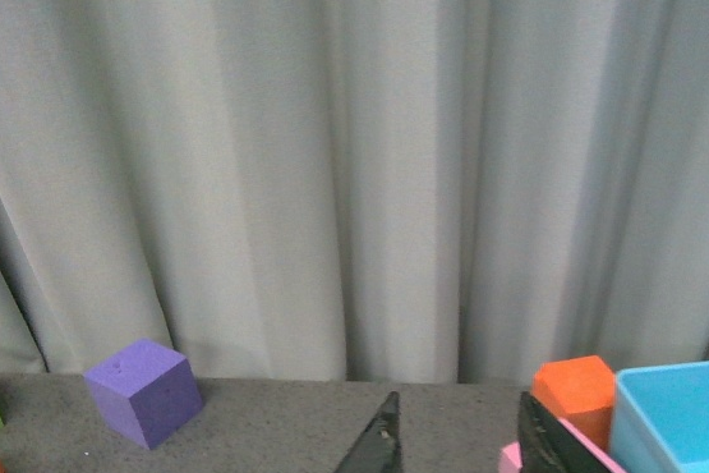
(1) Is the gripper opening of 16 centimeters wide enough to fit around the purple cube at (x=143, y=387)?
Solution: Yes
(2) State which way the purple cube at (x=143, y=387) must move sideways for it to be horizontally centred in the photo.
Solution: Right
